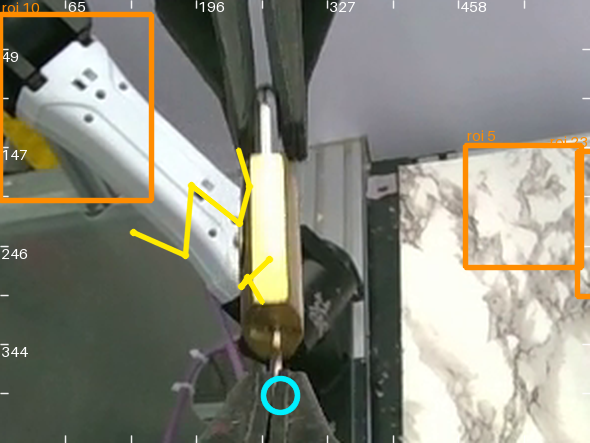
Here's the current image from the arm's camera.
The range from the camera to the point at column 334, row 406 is 61 centimeters.
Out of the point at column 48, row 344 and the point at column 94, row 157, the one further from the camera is the point at column 48, row 344.
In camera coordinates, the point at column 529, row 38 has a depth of 74 centimeters.
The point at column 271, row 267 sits 15 centimeters from the camera.
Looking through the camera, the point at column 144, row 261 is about 79 centimeters away.
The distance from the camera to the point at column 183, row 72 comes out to 79 centimeters.
